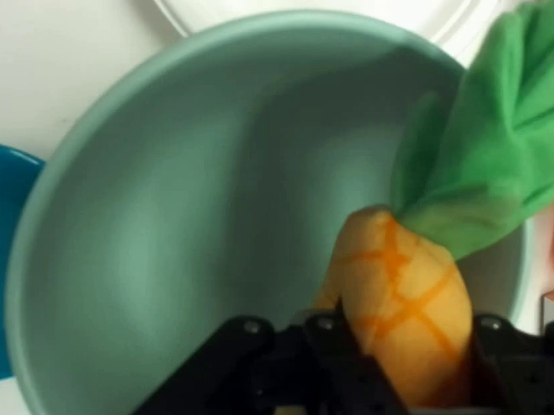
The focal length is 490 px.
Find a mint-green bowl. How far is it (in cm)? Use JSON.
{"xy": [213, 170], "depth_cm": 19.3}
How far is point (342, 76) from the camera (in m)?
0.162
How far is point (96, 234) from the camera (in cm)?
16.7
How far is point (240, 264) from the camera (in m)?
0.217
